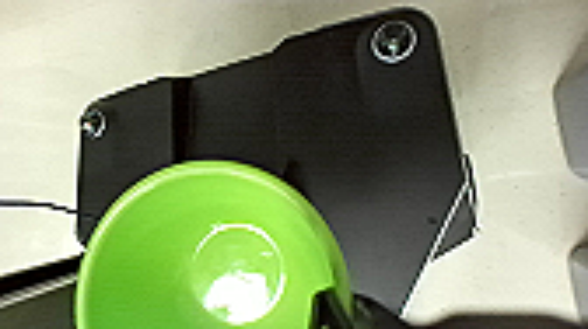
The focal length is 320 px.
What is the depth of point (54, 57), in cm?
103.9
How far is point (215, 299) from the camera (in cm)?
17.8
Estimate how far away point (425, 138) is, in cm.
38.6
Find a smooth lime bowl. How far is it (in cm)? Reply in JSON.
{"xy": [211, 257], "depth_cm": 18.3}
